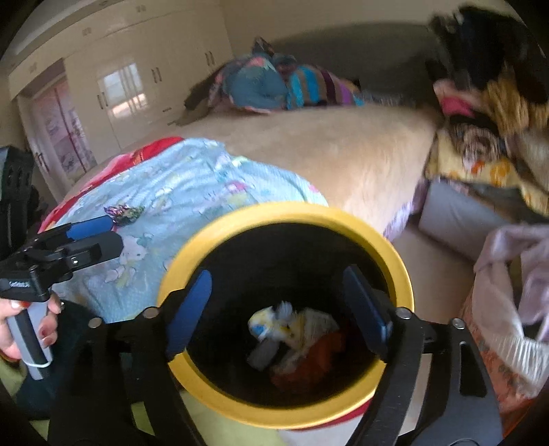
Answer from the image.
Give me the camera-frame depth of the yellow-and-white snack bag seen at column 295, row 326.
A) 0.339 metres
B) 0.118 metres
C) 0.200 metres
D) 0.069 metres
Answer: A
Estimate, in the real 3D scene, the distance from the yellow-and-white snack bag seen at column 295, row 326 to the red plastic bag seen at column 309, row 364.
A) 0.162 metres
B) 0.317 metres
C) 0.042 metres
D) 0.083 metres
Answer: D
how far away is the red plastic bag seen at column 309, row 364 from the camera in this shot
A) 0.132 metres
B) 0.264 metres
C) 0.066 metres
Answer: B
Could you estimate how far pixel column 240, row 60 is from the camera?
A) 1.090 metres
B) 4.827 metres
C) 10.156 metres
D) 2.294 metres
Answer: A
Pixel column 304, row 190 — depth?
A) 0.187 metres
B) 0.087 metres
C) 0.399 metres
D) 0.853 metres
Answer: C
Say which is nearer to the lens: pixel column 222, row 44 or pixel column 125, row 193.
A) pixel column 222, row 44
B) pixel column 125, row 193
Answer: B
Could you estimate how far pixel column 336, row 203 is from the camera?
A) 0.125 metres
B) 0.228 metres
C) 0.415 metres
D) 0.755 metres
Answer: C
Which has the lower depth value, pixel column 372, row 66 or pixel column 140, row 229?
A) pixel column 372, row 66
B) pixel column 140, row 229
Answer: B
